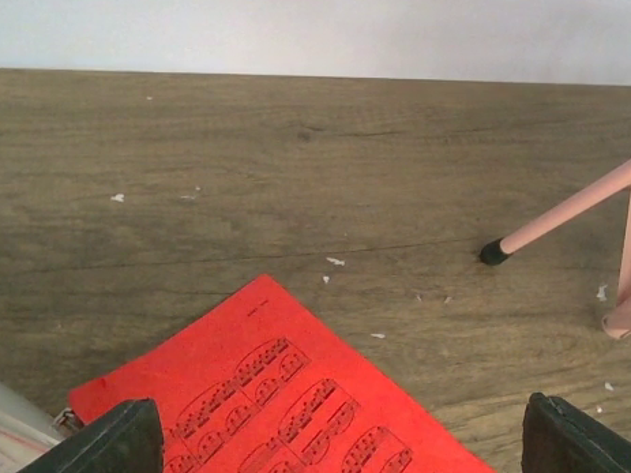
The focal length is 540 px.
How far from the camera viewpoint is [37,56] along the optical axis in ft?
1.686

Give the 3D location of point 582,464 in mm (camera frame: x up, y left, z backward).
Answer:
(-31, -36, -71)

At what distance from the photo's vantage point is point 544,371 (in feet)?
1.311

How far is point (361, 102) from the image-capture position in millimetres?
558

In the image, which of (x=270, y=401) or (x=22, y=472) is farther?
(x=270, y=401)

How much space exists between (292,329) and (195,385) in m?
0.079

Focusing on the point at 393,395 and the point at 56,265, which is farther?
the point at 56,265

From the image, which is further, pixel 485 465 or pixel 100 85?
pixel 100 85

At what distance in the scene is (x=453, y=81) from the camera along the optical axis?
60.5 cm

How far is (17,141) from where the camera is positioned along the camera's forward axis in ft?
1.523

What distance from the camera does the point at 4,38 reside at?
19.47 inches

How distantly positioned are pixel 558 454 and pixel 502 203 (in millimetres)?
449

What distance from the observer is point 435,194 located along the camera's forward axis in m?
0.495

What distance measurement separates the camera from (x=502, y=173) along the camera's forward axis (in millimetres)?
524

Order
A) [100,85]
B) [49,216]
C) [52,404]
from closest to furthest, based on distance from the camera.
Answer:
[52,404] → [49,216] → [100,85]

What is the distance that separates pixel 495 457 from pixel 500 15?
43.2 centimetres

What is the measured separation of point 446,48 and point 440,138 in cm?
10.8

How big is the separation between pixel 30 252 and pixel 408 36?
16.07 inches

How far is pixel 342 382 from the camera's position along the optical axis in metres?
0.373

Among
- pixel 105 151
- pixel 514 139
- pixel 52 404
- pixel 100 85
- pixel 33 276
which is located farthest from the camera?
pixel 514 139

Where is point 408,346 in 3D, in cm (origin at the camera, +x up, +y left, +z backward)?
(-8.2, -7.0, -39.7)

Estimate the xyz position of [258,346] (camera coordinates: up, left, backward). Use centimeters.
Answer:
(-7.8, 4.0, -38.0)

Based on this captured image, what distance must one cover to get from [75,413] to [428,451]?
0.227 m
